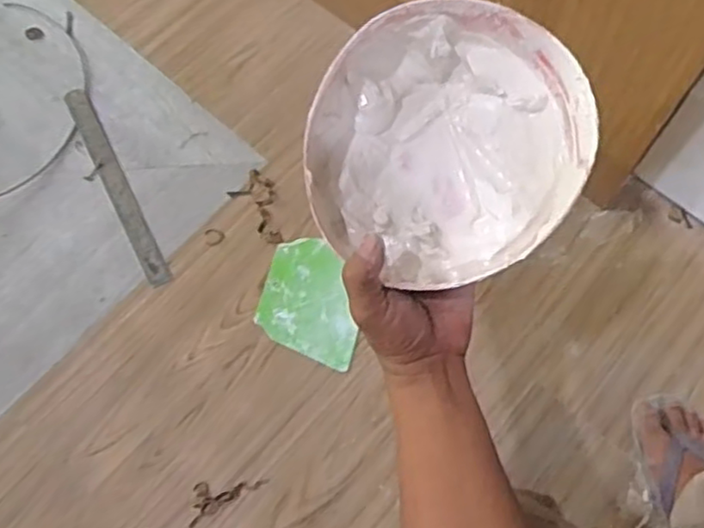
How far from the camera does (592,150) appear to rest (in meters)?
0.492

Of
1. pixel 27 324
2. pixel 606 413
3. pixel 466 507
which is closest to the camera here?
pixel 466 507

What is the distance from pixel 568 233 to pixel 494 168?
40.7cm

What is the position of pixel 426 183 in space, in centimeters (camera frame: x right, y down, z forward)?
(5.8, -6.2, 53.1)

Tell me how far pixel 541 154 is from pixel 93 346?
62.3 cm

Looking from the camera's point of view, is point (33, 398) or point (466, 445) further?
point (33, 398)

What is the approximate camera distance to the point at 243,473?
0.799 meters

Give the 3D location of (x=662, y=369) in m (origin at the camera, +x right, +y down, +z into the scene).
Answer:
(0.379, 0.129, 0.835)

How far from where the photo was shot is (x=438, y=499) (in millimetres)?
459

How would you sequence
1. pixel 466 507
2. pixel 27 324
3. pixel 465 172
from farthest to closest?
pixel 27 324, pixel 465 172, pixel 466 507

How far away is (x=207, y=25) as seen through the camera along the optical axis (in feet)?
3.350

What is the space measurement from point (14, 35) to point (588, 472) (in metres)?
0.977

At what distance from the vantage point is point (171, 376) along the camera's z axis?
849 mm

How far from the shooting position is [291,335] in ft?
2.777

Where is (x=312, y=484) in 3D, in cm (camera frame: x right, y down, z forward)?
(-4.5, 25.3, 79.2)

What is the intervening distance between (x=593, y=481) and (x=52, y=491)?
62.8cm

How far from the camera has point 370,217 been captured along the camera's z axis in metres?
0.520

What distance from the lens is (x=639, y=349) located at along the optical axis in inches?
33.19

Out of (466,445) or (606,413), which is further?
(606,413)

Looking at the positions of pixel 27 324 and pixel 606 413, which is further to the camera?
pixel 27 324

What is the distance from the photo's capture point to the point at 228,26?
3.345 feet

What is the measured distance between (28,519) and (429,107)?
0.673 m

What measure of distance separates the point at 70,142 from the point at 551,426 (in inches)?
28.74
